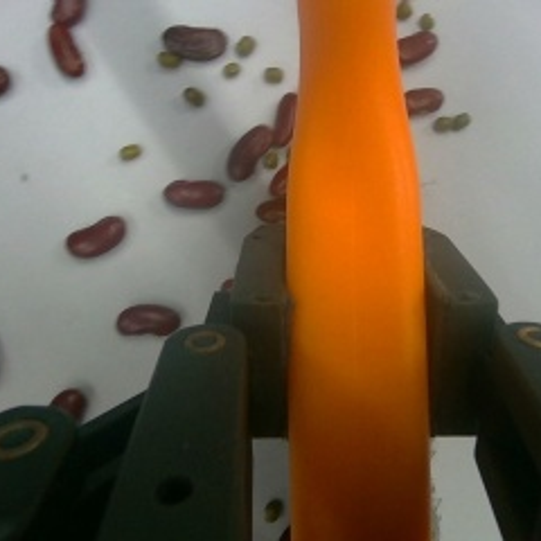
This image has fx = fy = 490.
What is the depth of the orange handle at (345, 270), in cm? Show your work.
Physical span ~ 1.9 cm
Endpoints: (288, 272), (423, 269)
Span in pixels = sqrt((423 - 288)**2 + (272 - 269)**2) = 135 px
Distance from the camera = focal length * physical span / span in pixels = 490 * 1.9 / 135 = 6.9 cm
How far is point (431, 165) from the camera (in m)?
0.15
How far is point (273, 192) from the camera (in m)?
0.14
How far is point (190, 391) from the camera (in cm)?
5.9
